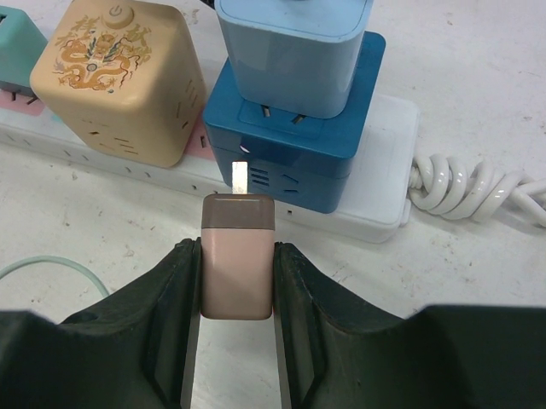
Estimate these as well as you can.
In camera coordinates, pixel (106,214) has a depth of 22 centimeters.
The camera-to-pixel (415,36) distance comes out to 26 centimeters.
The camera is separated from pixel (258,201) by 13 centimeters.
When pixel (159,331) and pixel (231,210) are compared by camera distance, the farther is pixel (231,210).
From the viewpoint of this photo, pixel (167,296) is 9 centimeters away.
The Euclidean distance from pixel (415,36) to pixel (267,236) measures 21 centimeters.
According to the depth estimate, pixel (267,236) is 13 centimeters from the camera.
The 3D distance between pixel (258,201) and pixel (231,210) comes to 1 centimeter.
